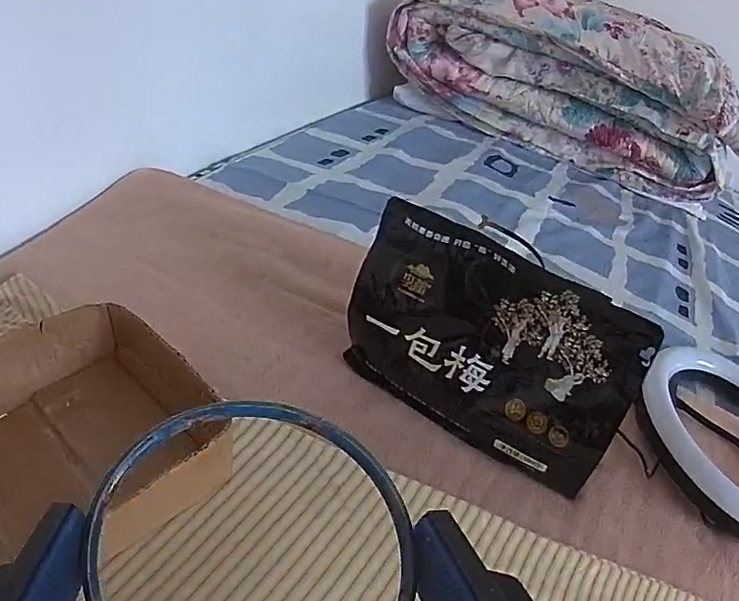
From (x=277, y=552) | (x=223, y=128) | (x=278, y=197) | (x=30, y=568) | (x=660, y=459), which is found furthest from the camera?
(x=223, y=128)

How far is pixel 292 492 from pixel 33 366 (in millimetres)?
222

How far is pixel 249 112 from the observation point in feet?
2.89

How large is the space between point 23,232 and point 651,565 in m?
0.71

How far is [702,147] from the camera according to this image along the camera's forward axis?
0.93 meters

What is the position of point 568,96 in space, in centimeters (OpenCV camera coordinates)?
(40.1, -39.6, 103.1)

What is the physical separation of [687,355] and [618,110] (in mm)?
603

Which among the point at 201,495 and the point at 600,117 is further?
the point at 600,117

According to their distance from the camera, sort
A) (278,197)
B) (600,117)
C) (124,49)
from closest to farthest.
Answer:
1. (124,49)
2. (278,197)
3. (600,117)

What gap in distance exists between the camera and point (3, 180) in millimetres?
526

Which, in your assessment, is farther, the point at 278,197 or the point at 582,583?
the point at 278,197

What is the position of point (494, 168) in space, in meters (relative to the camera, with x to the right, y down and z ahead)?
(0.224, -0.229, 0.974)

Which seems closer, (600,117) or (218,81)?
(218,81)

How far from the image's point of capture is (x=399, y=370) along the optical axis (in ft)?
1.52

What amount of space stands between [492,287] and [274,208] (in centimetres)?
38.7

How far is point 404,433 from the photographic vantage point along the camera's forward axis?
1.457 ft

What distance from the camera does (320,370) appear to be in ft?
1.60

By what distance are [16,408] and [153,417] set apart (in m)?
0.11

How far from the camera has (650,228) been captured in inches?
36.04

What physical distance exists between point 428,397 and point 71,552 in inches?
14.95

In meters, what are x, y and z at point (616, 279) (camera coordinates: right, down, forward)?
(0.346, -0.036, 0.750)

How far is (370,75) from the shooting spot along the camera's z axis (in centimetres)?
119.1

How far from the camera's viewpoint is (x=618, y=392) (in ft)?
1.24
